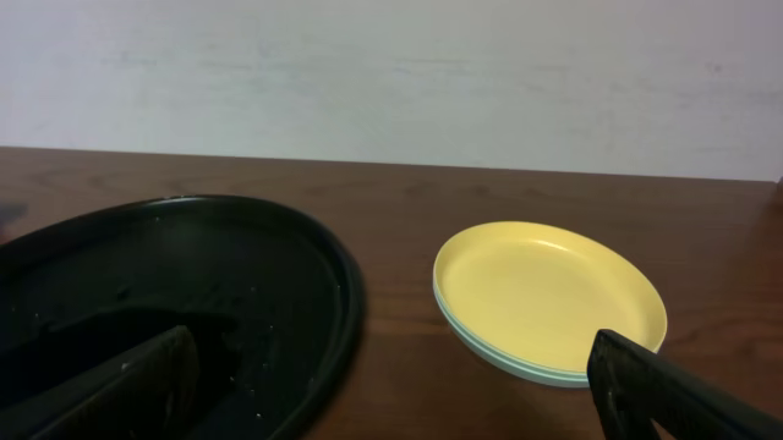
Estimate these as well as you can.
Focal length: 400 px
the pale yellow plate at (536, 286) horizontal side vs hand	Right
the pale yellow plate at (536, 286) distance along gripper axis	23.5 centimeters
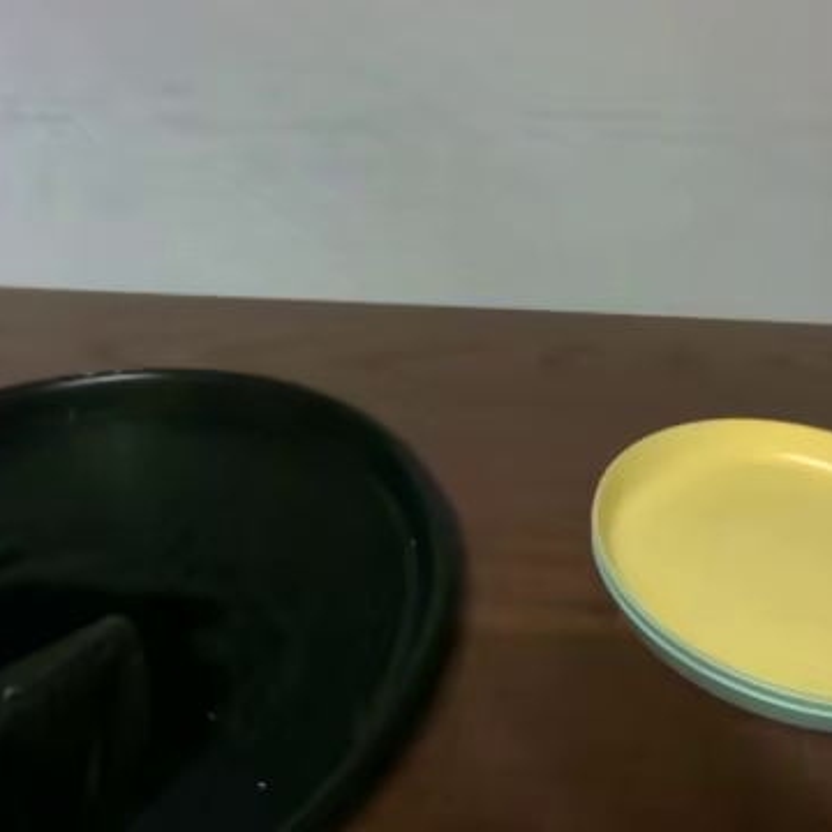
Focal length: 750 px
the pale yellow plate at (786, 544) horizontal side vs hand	Right
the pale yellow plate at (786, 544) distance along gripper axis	23.3 centimeters
